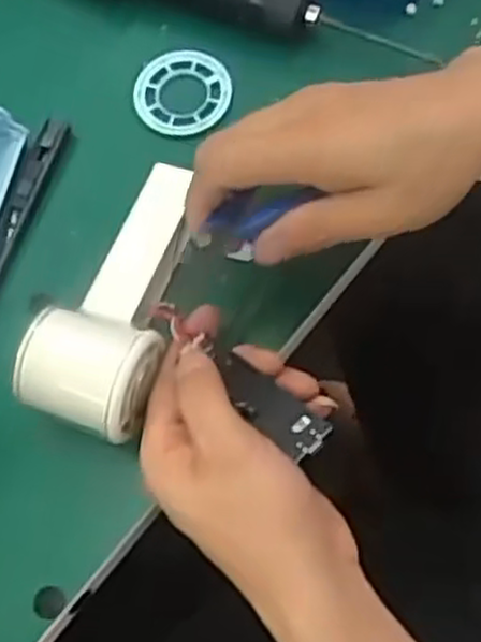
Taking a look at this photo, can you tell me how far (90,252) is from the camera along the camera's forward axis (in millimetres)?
478

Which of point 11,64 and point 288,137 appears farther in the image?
point 11,64

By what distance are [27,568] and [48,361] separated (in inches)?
4.62

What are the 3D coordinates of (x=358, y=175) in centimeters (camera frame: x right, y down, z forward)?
(5.2, -6.4, 36.0)

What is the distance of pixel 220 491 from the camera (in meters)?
0.353

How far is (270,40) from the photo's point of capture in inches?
19.77

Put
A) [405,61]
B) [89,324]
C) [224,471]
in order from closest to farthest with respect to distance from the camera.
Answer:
[224,471]
[89,324]
[405,61]

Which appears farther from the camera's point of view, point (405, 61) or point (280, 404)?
point (405, 61)

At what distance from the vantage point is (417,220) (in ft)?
1.229

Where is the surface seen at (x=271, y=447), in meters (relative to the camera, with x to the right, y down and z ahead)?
(0.014, 0.057, 0.362)

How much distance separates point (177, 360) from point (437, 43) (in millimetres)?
252

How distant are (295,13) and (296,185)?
170 millimetres

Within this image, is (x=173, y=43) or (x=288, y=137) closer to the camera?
(x=288, y=137)

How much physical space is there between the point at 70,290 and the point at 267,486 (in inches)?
7.25

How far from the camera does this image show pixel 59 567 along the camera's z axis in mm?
430

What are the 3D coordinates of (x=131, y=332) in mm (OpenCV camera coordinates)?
(-54, 6, 406)

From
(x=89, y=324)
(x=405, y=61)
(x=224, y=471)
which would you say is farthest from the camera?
(x=405, y=61)

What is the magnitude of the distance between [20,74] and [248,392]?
269mm

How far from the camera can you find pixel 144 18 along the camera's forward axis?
0.518 m

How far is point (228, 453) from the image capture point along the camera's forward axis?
36.1 cm

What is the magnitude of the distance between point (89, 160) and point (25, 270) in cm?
7.9

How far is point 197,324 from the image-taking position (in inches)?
16.49

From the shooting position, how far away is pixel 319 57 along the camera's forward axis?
506 mm
